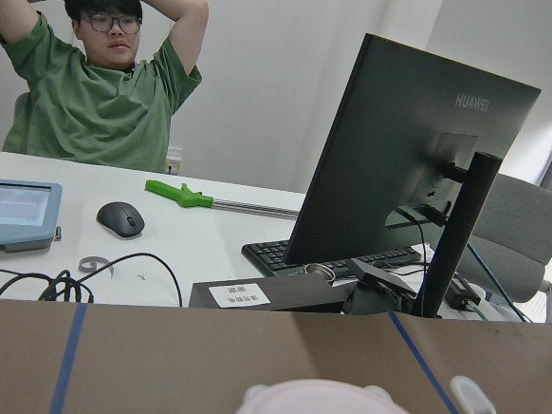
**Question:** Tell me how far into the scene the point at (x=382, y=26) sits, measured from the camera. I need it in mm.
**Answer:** 2055 millimetres

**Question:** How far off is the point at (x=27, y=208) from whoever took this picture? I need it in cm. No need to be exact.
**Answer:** 78 centimetres

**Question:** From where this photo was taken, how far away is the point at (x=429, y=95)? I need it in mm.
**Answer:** 594 millimetres

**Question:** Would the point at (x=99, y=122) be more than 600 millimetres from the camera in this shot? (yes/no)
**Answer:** yes

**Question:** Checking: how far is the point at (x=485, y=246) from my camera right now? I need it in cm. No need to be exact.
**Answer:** 167 centimetres

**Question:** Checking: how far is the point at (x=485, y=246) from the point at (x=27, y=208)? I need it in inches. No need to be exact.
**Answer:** 60 inches

